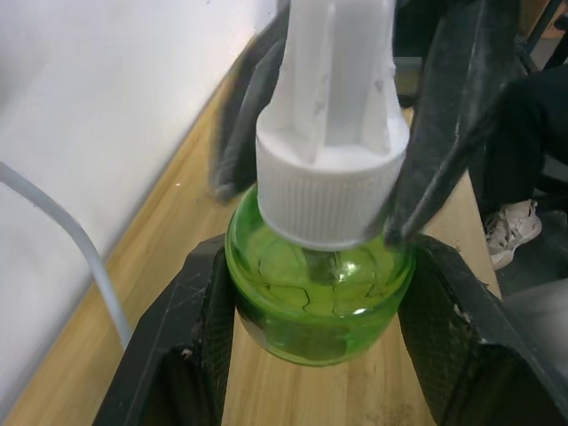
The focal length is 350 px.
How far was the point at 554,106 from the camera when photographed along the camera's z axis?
0.805 metres

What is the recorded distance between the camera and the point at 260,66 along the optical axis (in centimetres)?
8.0

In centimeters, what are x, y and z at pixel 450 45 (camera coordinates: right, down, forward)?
(3.5, -3.3, 7.1)

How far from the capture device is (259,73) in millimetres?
80

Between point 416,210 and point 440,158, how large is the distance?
0.012 meters

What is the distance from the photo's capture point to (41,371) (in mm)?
234

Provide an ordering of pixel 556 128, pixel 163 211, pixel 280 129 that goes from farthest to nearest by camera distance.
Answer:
1. pixel 556 128
2. pixel 163 211
3. pixel 280 129

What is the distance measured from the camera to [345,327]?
70mm

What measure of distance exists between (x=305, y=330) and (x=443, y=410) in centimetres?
3.0

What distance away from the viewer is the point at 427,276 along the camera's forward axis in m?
0.070

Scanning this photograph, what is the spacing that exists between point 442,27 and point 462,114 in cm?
2.2

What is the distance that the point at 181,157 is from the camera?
383 millimetres

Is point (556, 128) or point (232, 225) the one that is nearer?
point (232, 225)

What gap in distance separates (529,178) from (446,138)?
1047 millimetres

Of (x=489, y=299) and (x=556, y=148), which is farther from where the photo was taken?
(x=556, y=148)

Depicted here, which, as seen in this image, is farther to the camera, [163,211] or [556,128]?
[556,128]

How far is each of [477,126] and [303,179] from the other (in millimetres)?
37

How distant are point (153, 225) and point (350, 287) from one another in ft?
0.922

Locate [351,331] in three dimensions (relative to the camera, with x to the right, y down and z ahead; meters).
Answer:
(0.014, 0.025, 0.072)

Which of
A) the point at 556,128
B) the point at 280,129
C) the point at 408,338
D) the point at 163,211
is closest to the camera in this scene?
the point at 280,129

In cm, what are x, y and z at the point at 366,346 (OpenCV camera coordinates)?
(1.9, 3.1, 7.9)

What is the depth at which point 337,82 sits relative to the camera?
0.168ft

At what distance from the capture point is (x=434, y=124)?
2.58 inches
